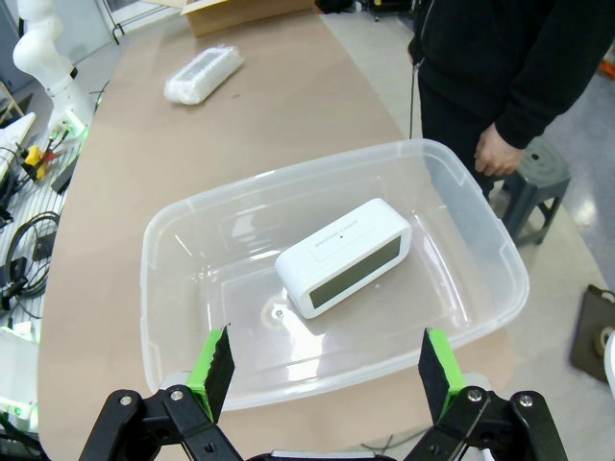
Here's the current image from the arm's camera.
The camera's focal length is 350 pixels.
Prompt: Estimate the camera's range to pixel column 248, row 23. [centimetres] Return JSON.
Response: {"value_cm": 82.3}

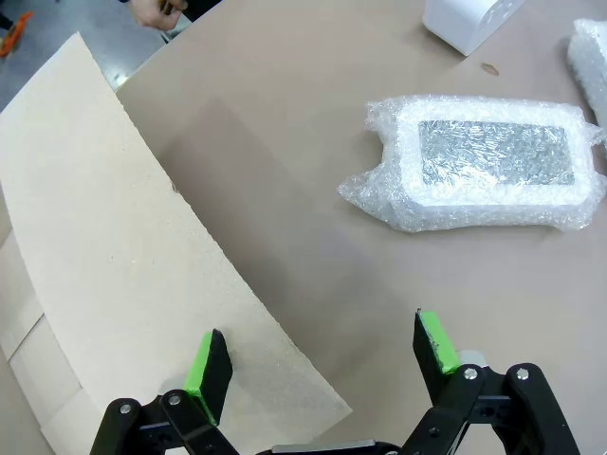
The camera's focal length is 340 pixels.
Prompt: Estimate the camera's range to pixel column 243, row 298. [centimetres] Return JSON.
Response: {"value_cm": 16.9}

